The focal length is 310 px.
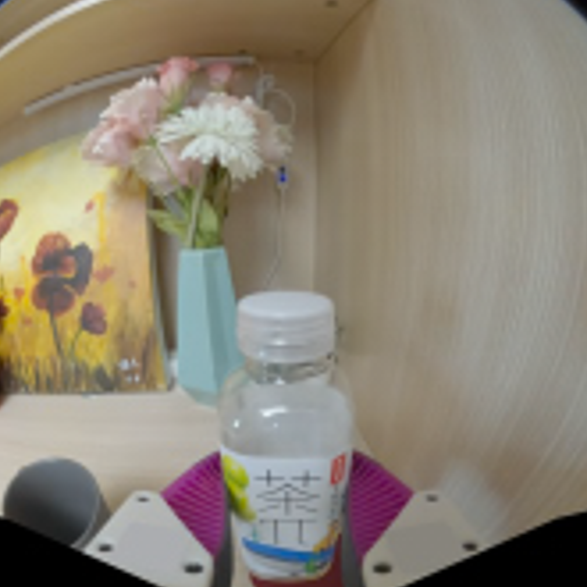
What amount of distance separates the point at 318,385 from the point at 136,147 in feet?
1.005

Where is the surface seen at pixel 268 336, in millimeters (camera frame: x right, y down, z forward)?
(-8, 13, 95)

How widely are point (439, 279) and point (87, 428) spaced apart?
0.430 metres

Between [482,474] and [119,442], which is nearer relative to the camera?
[482,474]

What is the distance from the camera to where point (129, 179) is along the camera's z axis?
1.183ft

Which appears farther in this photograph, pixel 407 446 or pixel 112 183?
pixel 112 183

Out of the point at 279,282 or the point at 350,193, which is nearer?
the point at 350,193

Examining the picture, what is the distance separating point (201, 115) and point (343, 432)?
29.4 cm

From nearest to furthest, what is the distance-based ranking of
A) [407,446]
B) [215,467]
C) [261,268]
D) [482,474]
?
[215,467]
[482,474]
[407,446]
[261,268]

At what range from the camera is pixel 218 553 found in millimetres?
61

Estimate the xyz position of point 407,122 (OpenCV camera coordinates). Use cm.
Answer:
(8.9, -13.5, 20.4)

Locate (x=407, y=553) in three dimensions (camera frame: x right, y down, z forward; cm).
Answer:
(3.2, 6.9, 5.7)

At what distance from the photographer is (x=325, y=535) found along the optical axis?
3.88 inches

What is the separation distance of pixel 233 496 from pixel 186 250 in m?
0.274

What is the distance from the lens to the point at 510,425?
0.122 meters

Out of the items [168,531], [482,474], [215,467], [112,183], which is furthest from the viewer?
[112,183]

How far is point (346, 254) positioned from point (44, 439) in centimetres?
46.6

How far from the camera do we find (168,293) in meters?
0.440

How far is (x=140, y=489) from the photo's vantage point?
240mm

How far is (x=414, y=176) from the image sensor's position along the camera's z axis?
0.687 ft

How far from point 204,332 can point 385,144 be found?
266mm

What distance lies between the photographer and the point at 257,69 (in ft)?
1.274

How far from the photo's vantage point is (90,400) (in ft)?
1.212
